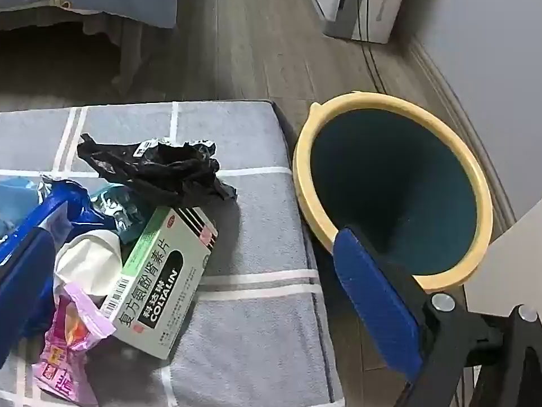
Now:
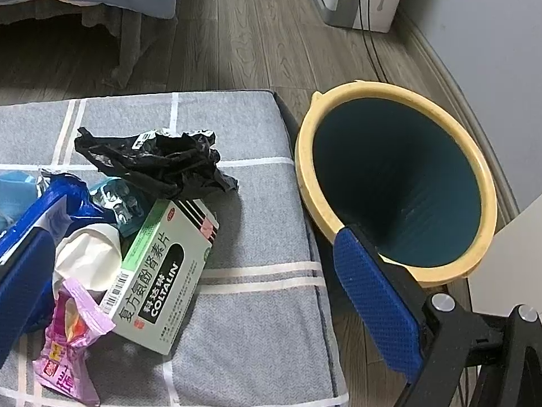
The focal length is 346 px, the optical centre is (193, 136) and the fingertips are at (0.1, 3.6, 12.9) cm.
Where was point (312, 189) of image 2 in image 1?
[310, 198]
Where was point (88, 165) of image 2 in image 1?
[89, 171]
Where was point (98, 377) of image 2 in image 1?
[97, 381]
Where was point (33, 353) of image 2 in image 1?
[32, 356]
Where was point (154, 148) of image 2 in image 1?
[156, 156]
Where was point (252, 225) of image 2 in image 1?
[251, 233]
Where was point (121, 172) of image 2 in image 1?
[123, 179]
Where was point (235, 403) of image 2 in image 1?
out of view
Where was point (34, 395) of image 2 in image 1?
[32, 398]
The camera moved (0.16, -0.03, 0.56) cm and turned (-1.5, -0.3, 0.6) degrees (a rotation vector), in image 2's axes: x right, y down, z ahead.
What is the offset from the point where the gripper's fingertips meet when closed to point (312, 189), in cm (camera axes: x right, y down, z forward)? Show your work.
In image 1: (310, 198)
Lens distortion: small
Without the rotation = (310, 198) rotated by (1.5, 0.3, -0.6) degrees = (312, 188)
Shift in y = 188 - 189 = -1 px, too small to triangulate
Depth ~ 29.9 cm
Right of the camera ~ 10.8 cm
Down from the camera ~ 4.8 cm
Offset = (right, down, depth) - fingertips = (10.8, 4.8, 29.9) - (0.1, 3.6, 12.9) = (10.7, 1.2, 17.0) cm
Between the fingers? no
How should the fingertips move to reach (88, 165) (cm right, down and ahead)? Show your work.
In image 1: (89, 171)
Lens distortion: small
Without the rotation = (89, 171) rotated by (1.5, 0.3, -0.6) degrees = (92, 163)
Shift in x = 92 - 88 = 4 px, too small to triangulate
Depth ~ 36.3 cm
Right of the camera ~ -11.4 cm
Down from the camera ~ 3.1 cm
Offset = (right, down, depth) - fingertips = (-11.4, 3.1, 36.3) - (0.1, 3.6, 12.9) = (-11.5, -0.5, 23.4) cm
Between the fingers? no
